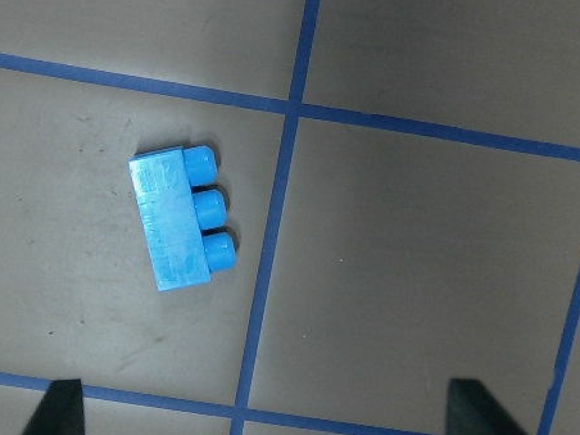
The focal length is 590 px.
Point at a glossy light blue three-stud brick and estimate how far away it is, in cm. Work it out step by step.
Pixel: (175, 212)
Edges: (169, 149), (199, 282)
Apparent size = √((199 − 169)² + (282 − 149)²) = 136 px
Real size ≈ 9.5 cm
Depth = focal length × real size / apparent size = 590 × 9.5 / 136 = 41.2 cm
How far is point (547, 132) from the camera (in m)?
0.436
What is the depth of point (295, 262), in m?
0.446
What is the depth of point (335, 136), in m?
0.433
